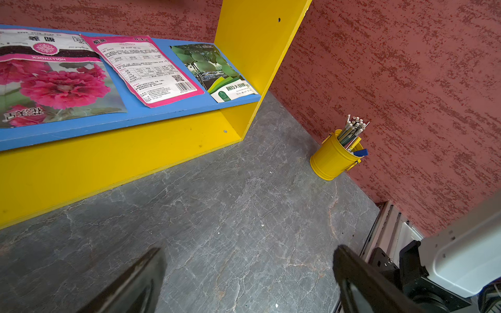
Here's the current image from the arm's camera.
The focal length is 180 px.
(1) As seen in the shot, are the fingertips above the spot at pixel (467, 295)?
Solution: Yes.
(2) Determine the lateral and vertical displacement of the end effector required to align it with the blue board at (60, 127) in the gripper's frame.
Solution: Left: 20 centimetres, up: 3 centimetres.
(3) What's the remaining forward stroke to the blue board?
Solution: Around 12 centimetres.
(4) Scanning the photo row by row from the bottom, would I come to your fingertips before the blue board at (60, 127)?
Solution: Yes.
